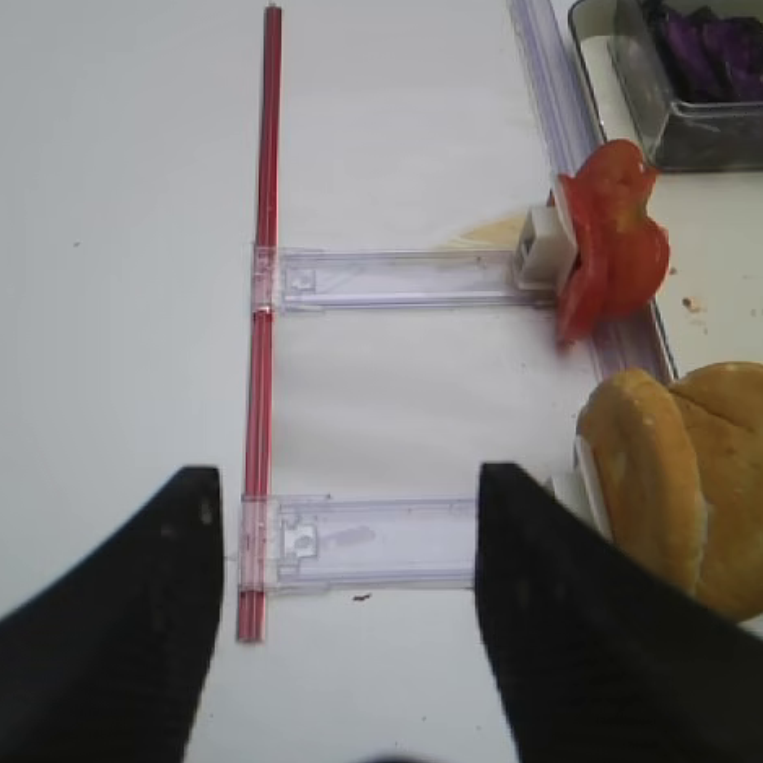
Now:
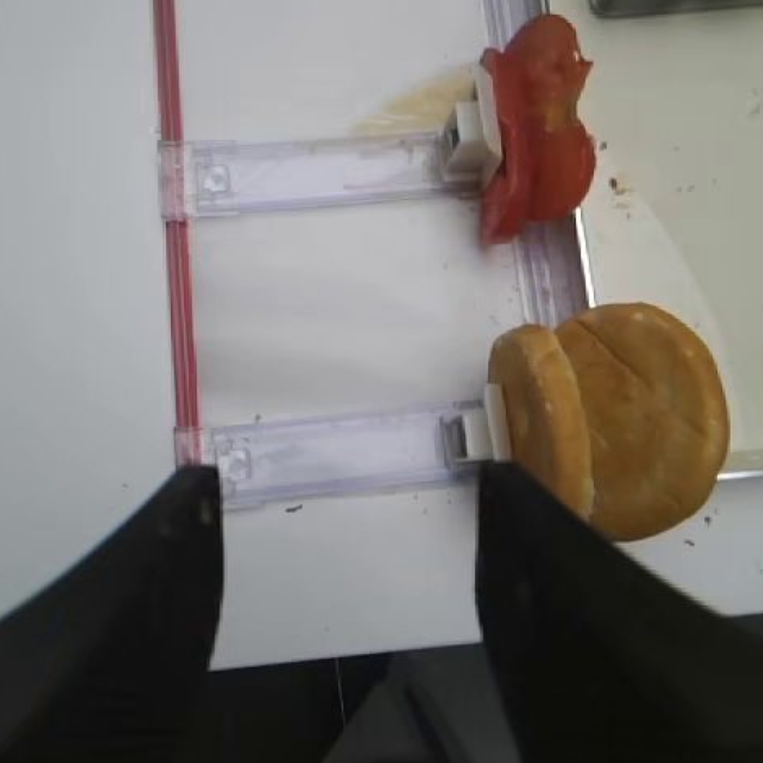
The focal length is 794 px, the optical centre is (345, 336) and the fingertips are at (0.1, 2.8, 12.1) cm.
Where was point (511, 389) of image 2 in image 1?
[602, 442]
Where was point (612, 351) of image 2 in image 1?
[707, 408]
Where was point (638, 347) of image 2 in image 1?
[734, 395]
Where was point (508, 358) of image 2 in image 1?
[598, 409]
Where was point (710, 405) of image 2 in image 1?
out of view
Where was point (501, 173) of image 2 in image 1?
[577, 266]
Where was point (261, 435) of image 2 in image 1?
[330, 513]
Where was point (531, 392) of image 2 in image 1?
[626, 421]
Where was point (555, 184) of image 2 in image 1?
[630, 277]
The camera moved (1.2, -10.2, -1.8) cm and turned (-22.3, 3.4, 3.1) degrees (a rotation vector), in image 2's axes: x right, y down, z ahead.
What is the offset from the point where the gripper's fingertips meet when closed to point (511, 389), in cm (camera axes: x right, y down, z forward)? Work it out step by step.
In image 1: (602, 442)
Lens distortion: small
Without the rotation = (602, 442) rotated by (22.3, -3.4, -3.1) degrees = (554, 115)
Parallax in y = 115 - 389 = -274 px
Pixels from centre = 115 - 336 = -221 px
Depth = (focal length * move down - pixels from centre * move ahead) / parallax = (794 * (-10.2) - (-221) * (-1.8)) / (-274) = (-8098.8 - 397.8) / (-274) = -8496.6 / (-274) = 31.0 cm
Right of the camera = (x - centre x) * depth / focal length = (511 - 345) * 31.0 / 794 = 6.5 cm
Down from the camera = (y - centre y) * depth / focal length = (389 - 336) * 31.0 / 794 = 2.1 cm
Offset = (right, down, depth) - fingertips = (6.5, 2.1, 31.0) - (0.1, 2.8, 12.1) = (6.4, -0.7, 18.9) cm
If I closed now, would that point be between the fingertips? no
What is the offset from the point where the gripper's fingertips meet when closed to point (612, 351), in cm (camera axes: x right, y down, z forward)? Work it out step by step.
In image 1: (707, 408)
Lens distortion: small
Without the rotation = (707, 408) rotated by (22.3, -3.4, -3.1) degrees = (661, 74)
Parallax in y = 74 - 351 = -277 px
Pixels from centre = 74 - 336 = -262 px
Depth = (focal length * move down - pixels from centre * move ahead) / parallax = (794 * (-10.2) - (-262) * (-1.8)) / (-277) = (-8098.8 - 471.6) / (-277) = -8570.4 / (-277) = 30.9 cm
Right of the camera = (x - centre x) * depth / focal length = (612 - 345) * 30.9 / 794 = 10.4 cm
Down from the camera = (y - centre y) * depth / focal length = (351 - 336) * 30.9 / 794 = 0.6 cm
Offset = (right, down, depth) - fingertips = (10.4, 0.6, 30.9) - (0.1, 2.8, 12.1) = (10.3, -2.2, 18.8) cm
If I closed now, would that point be between the fingertips? no
